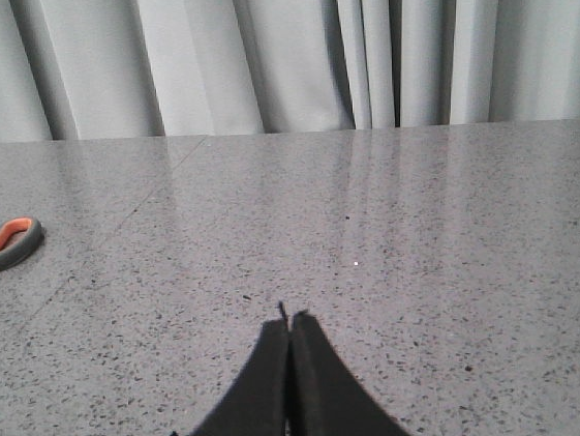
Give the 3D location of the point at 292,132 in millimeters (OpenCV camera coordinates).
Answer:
(3, -113, 664)

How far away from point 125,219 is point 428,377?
28.3cm

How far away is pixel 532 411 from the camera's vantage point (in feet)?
0.671

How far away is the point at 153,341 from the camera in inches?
10.47

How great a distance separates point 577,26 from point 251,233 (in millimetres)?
434

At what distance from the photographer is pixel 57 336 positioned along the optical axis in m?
0.278

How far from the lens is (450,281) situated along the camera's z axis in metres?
0.295

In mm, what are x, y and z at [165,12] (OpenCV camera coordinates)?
(-143, -236, 588)

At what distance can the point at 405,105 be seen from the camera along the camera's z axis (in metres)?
0.619

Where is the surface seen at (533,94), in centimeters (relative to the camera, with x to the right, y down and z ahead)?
(28.8, -14.5, 60.2)

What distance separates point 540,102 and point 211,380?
0.537m

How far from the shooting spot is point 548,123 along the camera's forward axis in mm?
562

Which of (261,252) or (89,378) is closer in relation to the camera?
(89,378)

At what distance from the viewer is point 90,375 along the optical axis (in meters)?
0.246

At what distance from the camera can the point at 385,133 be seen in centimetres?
58.4

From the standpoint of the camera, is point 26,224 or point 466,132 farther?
point 466,132

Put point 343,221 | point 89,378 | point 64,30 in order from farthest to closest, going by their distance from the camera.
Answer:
point 64,30, point 343,221, point 89,378

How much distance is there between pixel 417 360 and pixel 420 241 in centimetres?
12.0

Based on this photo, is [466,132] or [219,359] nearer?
[219,359]

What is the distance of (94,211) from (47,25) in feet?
0.997

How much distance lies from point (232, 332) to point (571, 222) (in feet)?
0.801

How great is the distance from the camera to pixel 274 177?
481 millimetres

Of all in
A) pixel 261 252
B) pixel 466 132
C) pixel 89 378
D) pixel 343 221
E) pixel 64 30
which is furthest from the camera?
pixel 64 30
